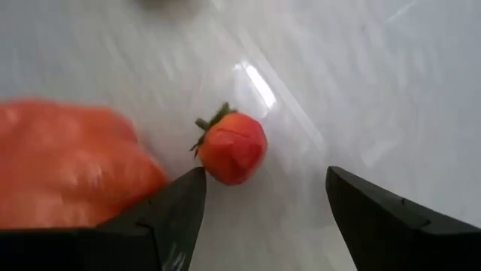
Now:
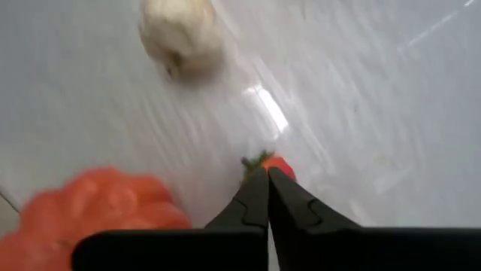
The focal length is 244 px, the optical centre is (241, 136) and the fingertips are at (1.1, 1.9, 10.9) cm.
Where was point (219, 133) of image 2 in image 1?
[200, 73]
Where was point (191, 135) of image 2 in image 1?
[164, 71]
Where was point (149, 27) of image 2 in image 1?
out of view
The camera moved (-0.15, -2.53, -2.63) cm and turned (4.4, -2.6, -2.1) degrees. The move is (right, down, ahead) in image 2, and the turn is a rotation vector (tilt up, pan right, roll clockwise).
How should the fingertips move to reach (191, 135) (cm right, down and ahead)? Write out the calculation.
Same point in image 1: (164, 71)
Lens distortion: small
With the camera's turn undone = (164, 71) rotated by (-4.4, 2.6, 2.1) degrees = (179, 89)
Disparity in y = 89 - 135 = -46 px
Pixels from centre = 89 - 136 = -47 px
Depth = (focal length · move down - pixels from centre · move ahead) / disparity = (244 · (-2.53) - (-47) · (-2.63)) / (-46) = (-617.32 - 123.61) / (-46) = -740.93 / (-46) = 16.1 cm
Right of the camera = (x - centre x) · depth / focal length = (191 - 241) · 16.1 / 244 = -3.3 cm
Down from the camera = (y - centre y) · depth / focal length = (135 - 136) · 16.1 / 244 = -0.1 cm
Offset = (right, down, depth) - fingertips = (-3.3, -0.1, 16.1) - (1.1, 1.9, 10.9) = (-4.4, -2.0, 5.2) cm
Would the fingertips close on that exact spot? no
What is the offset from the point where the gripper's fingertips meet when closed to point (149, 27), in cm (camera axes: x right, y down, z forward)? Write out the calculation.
Same point in image 1: out of view, so can't triangulate
Depth ≈ 12.9 cm
Right of the camera = (x - centre x) · depth / focal length = (149 - 241) · 12.9 / 244 = -4.9 cm
Down from the camera = (y - centre y) · depth / focal length = (27 - 136) · 12.9 / 244 = -5.8 cm
Offset = (right, down, depth) - fingertips = (-4.9, -5.8, 12.9) - (1.1, 1.9, 10.9) = (-6.0, -7.7, 2.0) cm
Would the fingertips close on that exact spot? no
